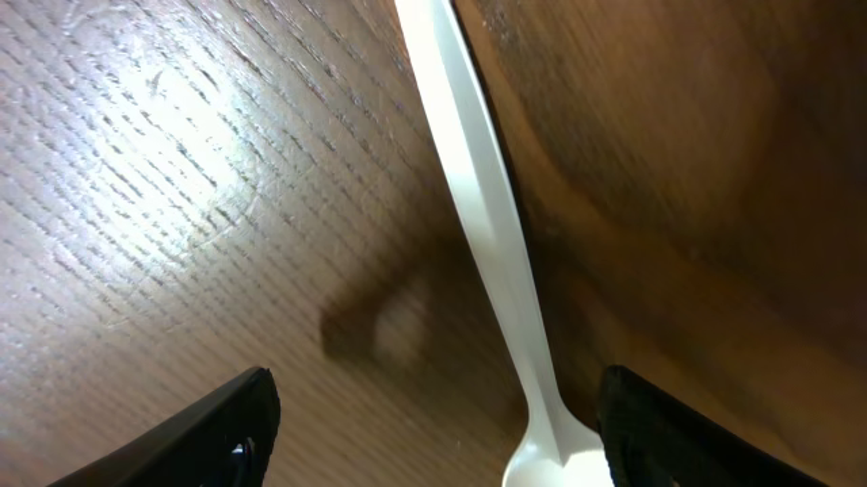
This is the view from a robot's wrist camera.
Query: Sideways adjustment for the white spoon, in cm?
Result: Should be 3 cm right.
Query: Am I supposed to move up or down in my camera frame to point at the white spoon?
Result: Down, in the image.
